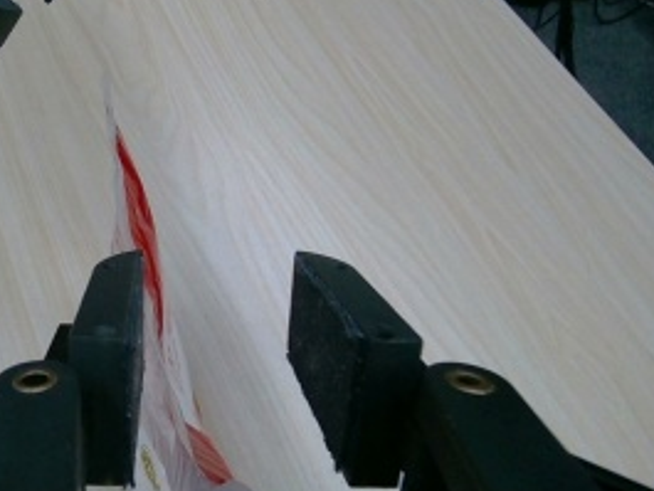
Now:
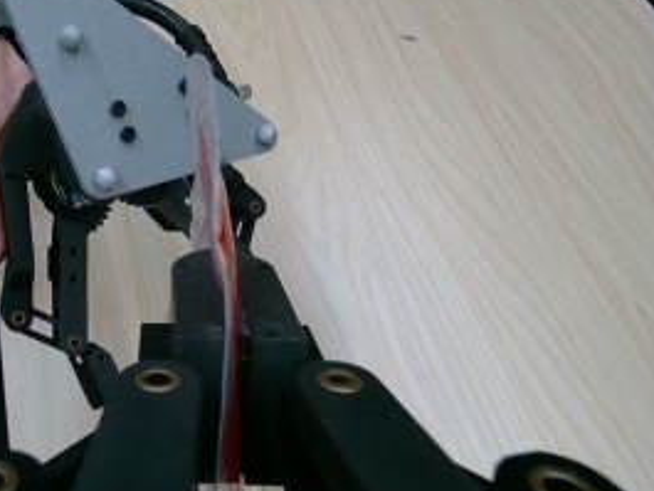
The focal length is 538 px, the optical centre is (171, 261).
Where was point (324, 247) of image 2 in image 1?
[200, 208]
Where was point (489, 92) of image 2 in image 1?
[342, 44]
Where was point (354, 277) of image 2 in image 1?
[233, 235]
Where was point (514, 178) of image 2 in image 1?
[373, 125]
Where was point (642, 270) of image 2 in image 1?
[489, 200]
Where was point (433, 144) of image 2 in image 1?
[295, 97]
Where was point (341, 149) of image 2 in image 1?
[207, 107]
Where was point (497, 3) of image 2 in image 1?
out of view
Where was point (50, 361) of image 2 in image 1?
out of view
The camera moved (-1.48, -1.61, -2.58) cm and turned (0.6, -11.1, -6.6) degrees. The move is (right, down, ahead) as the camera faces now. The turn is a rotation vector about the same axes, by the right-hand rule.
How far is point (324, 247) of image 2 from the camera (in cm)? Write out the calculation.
Match in image 1: (200, 208)
Lens distortion: small
Corrected for the turn = (200, 208) rotated by (-0.6, 11.1, 6.6) degrees = (313, 222)
Disparity in y = 222 - 247 = -25 px
Pixels from centre = 222 - 261 = -39 px
Depth = (focal length × move down - pixels from centre × move ahead) / disparity = (538 × (-1.61) - (-39) × (-2.58)) / (-25) = (-866.18 - 100.62) / (-25) = -966.8 / (-25) = 38.7 cm
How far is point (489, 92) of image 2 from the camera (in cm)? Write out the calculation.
Match in image 1: (342, 44)
Lens distortion: small
Corrected for the turn = (342, 44) rotated by (-0.6, 11.1, 6.6) degrees = (491, 60)
Disparity in y = 60 - 92 = -32 px
Pixels from centre = 60 - 261 = -201 px
Depth = (focal length × move down - pixels from centre × move ahead) / disparity = (538 × (-1.61) - (-201) × (-2.58)) / (-32) = (-866.18 - 518.58) / (-32) = -1384.76 / (-32) = 43.3 cm
